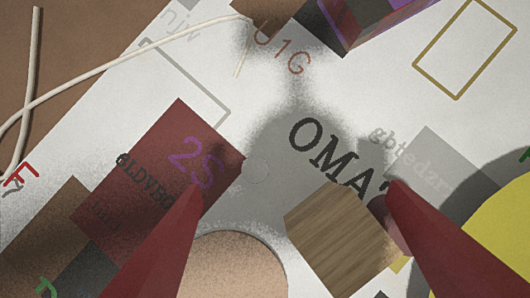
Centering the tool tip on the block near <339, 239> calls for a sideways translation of 2.5 centimetres to the right.
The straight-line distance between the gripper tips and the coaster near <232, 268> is 8.2 centimetres.
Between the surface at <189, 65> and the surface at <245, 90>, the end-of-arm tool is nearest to the surface at <245, 90>.
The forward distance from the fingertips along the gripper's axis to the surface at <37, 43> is 10.3 centimetres.
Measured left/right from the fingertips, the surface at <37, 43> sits 20.0 centimetres to the left.
